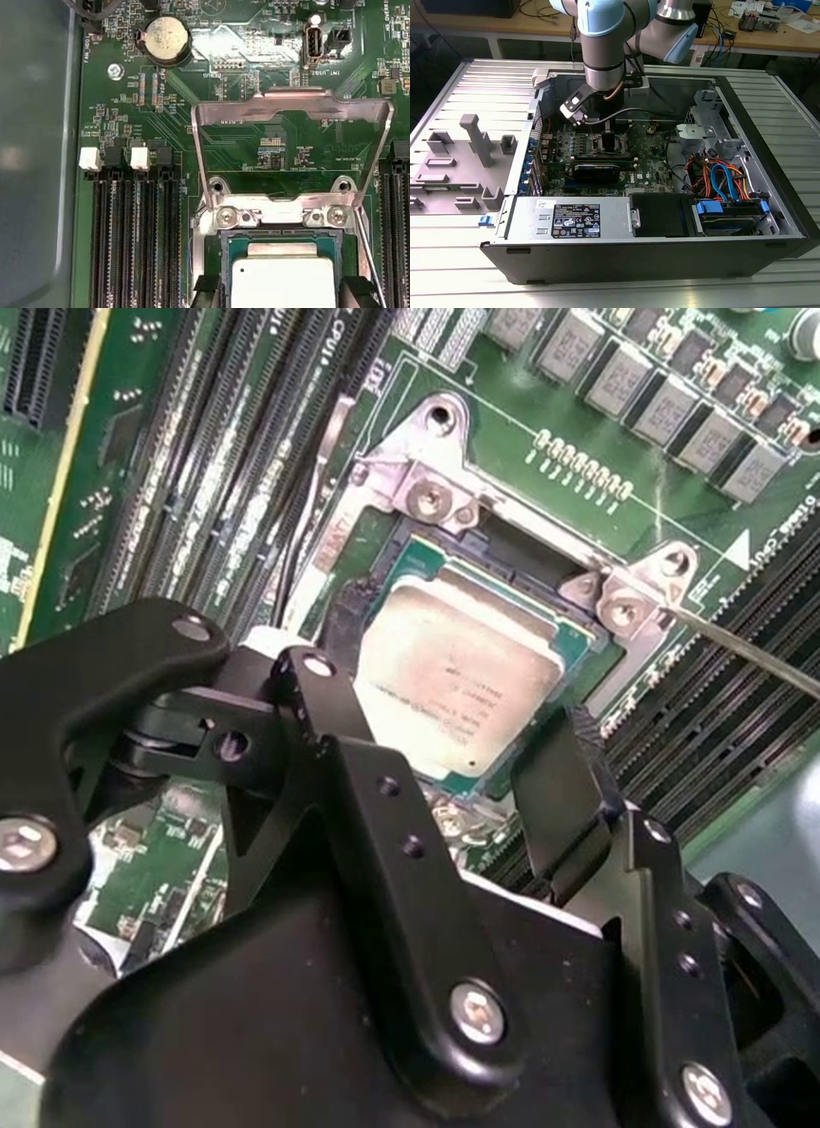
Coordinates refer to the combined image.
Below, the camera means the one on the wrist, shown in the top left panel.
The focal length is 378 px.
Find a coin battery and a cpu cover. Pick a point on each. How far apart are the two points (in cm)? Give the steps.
Coin battery: pixel (166, 40), depth ≈ 16.8 cm
Cpu cover: pixel (292, 106), depth ≈ 17.0 cm
Gap in the image plane ≈ 6.4 cm
Depth gap = 17.0 − 16.8 = 0.2 cm
Distance = √(gap in the image plane² + depth gap²) = √(6.4² + 0.2²) = 6.4 cm
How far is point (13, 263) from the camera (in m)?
0.13
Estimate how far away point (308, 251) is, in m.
0.15
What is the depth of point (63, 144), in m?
0.16
